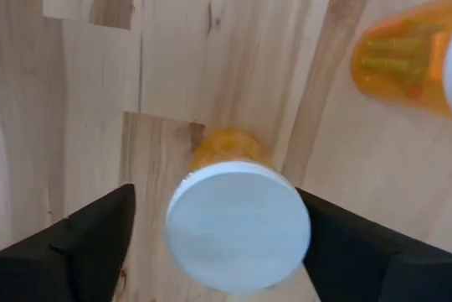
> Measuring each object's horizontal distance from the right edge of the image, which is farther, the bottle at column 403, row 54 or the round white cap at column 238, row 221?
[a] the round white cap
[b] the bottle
[a] the round white cap
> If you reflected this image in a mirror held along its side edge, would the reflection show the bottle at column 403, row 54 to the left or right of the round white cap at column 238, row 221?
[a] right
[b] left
[b] left
